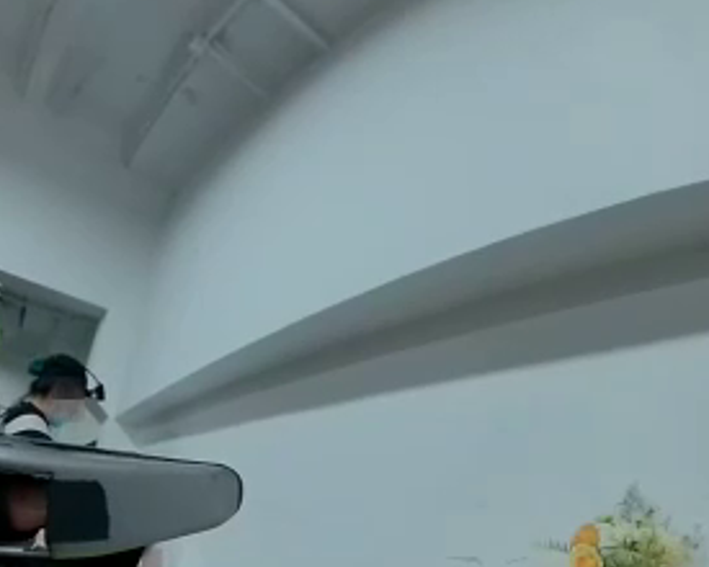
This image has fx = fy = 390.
What's the depth of pixel (460, 480) in this frame? (Unit: millimetres) A rough figure will do.
662 millimetres
In the actual world, pixel (576, 475) is how far from pixel (264, 382)? (Unit: millimetres) A rough figure will do.
1095 millimetres
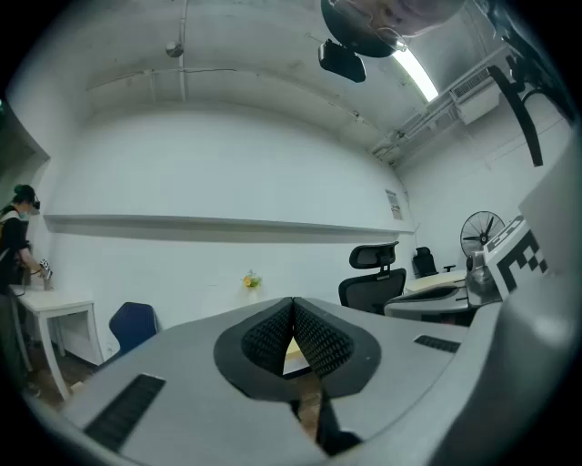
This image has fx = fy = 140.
What's the depth of pixel (316, 227) in this frame? (Unit: millimetres) A rough figure will do.
1527 millimetres
In the actual world, pixel (350, 157) is how far from pixel (247, 208)? (Unit: millimetres) A rough figure will do.
2000 millimetres
